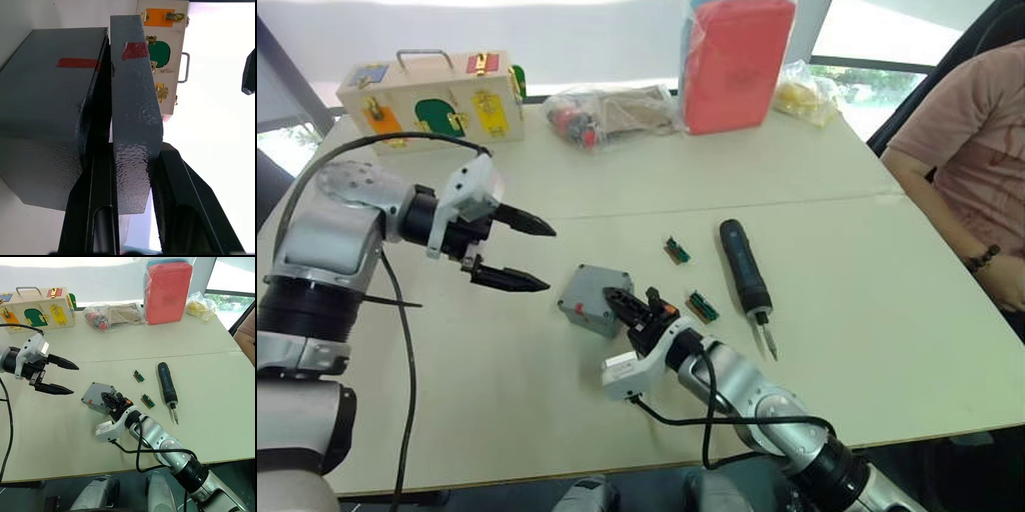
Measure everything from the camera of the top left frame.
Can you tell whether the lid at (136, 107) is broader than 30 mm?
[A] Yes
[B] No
B
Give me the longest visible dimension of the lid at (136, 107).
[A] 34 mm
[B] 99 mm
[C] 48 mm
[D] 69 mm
B
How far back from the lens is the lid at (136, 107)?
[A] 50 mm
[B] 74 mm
B
